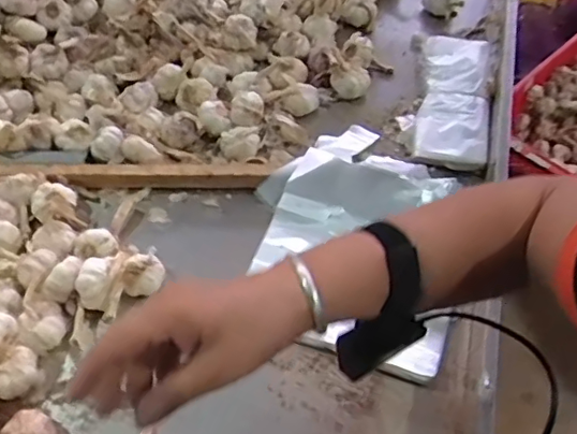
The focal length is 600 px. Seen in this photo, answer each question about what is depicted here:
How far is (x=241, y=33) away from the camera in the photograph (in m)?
0.89

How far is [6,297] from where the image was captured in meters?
0.66

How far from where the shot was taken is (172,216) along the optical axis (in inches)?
30.05

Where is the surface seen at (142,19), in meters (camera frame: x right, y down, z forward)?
(-0.223, -0.300, 0.911)

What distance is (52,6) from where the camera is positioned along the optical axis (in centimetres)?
87.3

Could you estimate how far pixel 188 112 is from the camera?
0.82 m

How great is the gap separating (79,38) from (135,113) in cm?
15.9

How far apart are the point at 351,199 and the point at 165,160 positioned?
0.25m

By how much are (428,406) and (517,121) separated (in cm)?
112.8

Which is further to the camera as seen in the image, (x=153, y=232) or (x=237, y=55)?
(x=237, y=55)

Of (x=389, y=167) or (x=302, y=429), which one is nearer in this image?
(x=302, y=429)

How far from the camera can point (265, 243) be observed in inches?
28.38

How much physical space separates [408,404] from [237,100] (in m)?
0.45

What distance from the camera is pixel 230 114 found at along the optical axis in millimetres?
821

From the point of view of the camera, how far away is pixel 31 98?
853 millimetres

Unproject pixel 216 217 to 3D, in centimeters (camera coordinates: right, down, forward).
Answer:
(-9.3, 0.1, 77.0)

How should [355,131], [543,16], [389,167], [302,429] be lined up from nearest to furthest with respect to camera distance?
[302,429]
[389,167]
[355,131]
[543,16]

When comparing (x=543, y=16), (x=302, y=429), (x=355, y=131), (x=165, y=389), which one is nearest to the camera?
(x=165, y=389)

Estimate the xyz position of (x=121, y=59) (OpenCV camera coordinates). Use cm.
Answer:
(-24.4, -23.0, 87.5)

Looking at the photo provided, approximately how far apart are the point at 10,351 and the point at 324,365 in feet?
1.08

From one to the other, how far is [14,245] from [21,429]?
239 millimetres

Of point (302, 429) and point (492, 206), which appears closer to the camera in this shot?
point (492, 206)

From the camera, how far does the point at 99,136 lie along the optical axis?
792 millimetres
